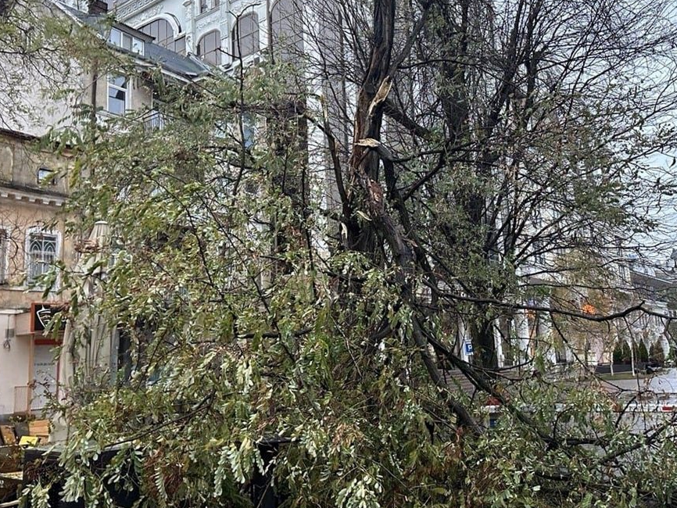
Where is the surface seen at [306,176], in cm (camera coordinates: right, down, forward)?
(-32, -77, 649)

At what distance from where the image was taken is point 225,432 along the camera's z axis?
4.07 metres

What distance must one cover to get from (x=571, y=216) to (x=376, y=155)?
2936 mm

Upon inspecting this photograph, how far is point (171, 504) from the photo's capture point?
4.09 metres

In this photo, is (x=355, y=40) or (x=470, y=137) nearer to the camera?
(x=470, y=137)

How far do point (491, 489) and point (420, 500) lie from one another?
0.69 metres

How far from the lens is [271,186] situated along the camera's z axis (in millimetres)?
5795

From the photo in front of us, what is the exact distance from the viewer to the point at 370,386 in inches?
206

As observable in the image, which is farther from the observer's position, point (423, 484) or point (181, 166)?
point (181, 166)

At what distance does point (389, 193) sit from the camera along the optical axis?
21.8 ft

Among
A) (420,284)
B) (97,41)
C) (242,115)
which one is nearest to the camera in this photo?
(420,284)

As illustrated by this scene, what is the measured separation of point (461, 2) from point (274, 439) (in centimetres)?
679

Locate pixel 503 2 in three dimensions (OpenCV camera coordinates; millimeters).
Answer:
(2400, -3663, 9402)

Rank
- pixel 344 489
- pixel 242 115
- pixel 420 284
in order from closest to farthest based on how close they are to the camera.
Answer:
pixel 344 489 → pixel 420 284 → pixel 242 115

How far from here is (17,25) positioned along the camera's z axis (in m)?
12.4

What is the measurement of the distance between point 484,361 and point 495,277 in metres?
1.45

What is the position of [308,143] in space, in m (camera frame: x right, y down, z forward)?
(-0.34, -1.26, 7.43)

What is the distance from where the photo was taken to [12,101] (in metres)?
13.8

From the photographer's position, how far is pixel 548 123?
7.82 m

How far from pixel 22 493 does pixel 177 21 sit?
31.8m

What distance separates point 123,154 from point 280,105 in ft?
6.22

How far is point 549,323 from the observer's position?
7.00 meters

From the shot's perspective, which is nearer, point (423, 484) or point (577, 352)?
point (423, 484)
